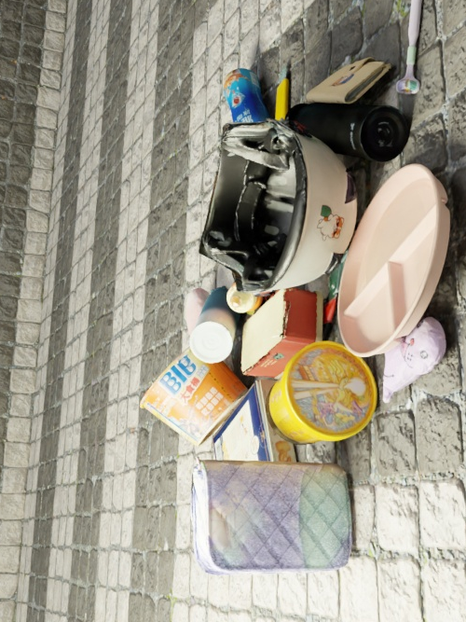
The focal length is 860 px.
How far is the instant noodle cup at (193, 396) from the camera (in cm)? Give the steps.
Opposite edges: (221, 362), (172, 430)
Physical span parallel to the image plane ≈ 13.1 cm
Span in pixels = √((221 - 172)² + (430 - 362)²) = 84 px
Distance from the camera = focal length × physical span / span in pixels = 860 × 13.1 / 84 = 134.1 cm
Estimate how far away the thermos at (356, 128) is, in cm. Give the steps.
Opposite edges: (288, 124), (409, 134)
Physical span parallel to the image plane ≈ 16.2 cm
Span in pixels = √((409 - 288)² + (134 - 124)²) = 121 px
Distance from the camera = focal length × physical span / span in pixels = 860 × 16.2 / 121 = 115.1 cm
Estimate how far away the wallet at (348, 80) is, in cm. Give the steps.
Opposite edges: (306, 101), (390, 64)
Physical span parallel to the image plane ≈ 12.2 cm
Span in pixels = √((390 - 306)² + (101 - 64)²) = 92 px
Distance from the camera = focal length × physical span / span in pixels = 860 × 12.2 / 92 = 114.0 cm
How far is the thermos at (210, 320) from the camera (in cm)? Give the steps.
Opposite edges: (221, 287), (207, 363)
Physical span parallel to the image plane ≈ 12.1 cm
Span in pixels = √((221 - 207)² + (363 - 287)²) = 77 px
Distance from the camera = focal length × physical span / span in pixels = 860 × 12.1 / 77 = 135.1 cm
